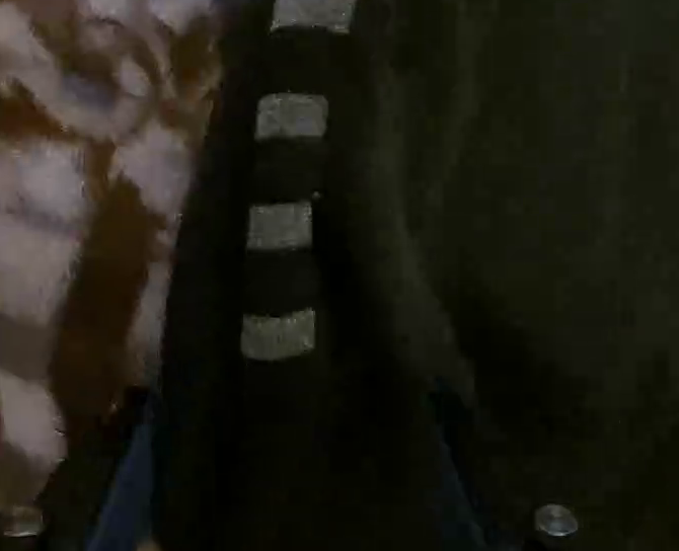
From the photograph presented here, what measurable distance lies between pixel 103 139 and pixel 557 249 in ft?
0.357

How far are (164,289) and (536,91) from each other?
0.098m

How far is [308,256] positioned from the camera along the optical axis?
0.368 ft

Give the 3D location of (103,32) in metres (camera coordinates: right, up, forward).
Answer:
(-0.040, 0.041, 0.094)

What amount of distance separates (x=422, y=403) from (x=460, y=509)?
0.111 ft

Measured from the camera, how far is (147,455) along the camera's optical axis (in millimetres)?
101

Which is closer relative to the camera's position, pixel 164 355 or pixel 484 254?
pixel 164 355

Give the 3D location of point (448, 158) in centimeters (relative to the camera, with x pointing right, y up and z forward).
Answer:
(2.4, 2.5, 13.1)

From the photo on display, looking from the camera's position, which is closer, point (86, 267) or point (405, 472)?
point (86, 267)

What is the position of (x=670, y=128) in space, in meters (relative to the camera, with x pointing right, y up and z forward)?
(0.104, 0.044, 0.169)

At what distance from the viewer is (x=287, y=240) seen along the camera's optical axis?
110 mm

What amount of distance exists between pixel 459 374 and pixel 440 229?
0.033 meters

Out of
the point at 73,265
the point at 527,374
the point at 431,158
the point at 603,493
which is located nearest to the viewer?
the point at 73,265

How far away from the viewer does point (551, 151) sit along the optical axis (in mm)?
144

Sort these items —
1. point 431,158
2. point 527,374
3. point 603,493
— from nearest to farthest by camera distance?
point 431,158, point 527,374, point 603,493

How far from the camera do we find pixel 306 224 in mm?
111

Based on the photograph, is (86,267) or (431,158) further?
(431,158)

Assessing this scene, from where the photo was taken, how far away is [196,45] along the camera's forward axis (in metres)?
0.102

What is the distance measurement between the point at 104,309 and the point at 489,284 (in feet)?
0.277

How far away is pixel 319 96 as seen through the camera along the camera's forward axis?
10.9cm

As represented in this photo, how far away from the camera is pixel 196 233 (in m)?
0.106

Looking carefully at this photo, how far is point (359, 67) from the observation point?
0.112m
